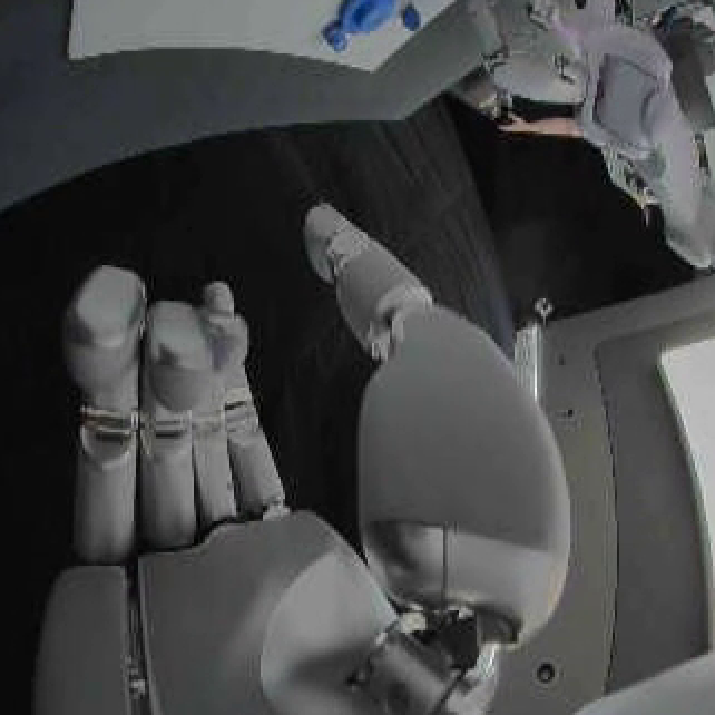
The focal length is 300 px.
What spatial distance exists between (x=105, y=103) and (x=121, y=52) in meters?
0.043

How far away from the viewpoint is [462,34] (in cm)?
39.8

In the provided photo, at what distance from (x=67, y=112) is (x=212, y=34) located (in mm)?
117

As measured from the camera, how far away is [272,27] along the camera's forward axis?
0.186 metres

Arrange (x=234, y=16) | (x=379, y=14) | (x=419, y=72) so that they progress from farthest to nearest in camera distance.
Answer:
1. (x=419, y=72)
2. (x=379, y=14)
3. (x=234, y=16)

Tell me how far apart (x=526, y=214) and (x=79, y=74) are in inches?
138.31

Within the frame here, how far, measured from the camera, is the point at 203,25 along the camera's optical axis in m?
0.139

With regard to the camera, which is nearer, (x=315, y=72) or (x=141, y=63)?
(x=141, y=63)

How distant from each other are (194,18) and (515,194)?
3340 millimetres

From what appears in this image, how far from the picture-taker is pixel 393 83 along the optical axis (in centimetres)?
48.4

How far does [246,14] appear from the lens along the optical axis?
6.10 inches

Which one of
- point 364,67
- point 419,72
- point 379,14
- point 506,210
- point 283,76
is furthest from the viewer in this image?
point 506,210

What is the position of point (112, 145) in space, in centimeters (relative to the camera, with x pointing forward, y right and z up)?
(17.8, -21.0, 15.4)

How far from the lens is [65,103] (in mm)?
105

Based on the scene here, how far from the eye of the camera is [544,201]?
2722 mm

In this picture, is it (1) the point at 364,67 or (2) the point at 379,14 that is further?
(1) the point at 364,67

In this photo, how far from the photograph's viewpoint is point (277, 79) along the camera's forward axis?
27.1 cm

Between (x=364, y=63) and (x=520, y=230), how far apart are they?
316.2 cm

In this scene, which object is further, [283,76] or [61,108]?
[283,76]

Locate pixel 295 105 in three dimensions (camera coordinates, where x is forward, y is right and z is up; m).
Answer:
(0.360, -0.076, 0.286)

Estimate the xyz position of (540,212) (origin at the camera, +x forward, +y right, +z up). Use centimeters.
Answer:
(278.3, 197.4, 116.3)

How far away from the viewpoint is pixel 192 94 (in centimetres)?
20.4

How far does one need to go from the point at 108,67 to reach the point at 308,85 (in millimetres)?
273
